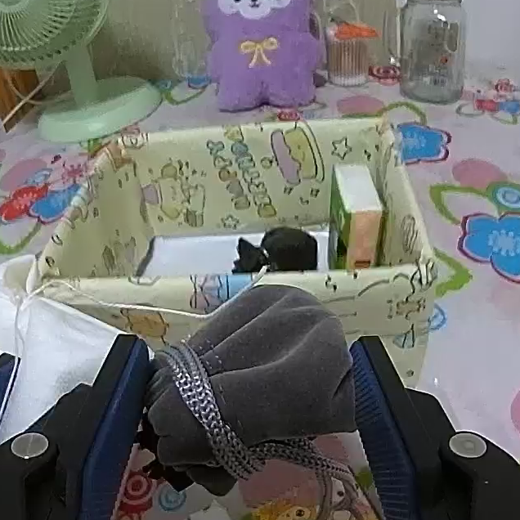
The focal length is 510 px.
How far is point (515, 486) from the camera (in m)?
0.06
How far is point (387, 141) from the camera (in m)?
0.31
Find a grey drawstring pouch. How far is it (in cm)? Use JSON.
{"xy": [266, 364], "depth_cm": 10.9}
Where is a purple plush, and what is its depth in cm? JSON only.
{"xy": [262, 29], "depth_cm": 56.1}
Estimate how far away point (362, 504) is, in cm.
19.8
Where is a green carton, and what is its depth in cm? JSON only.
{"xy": [353, 217], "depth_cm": 28.2}
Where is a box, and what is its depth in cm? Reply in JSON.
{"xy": [252, 159], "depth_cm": 34.6}
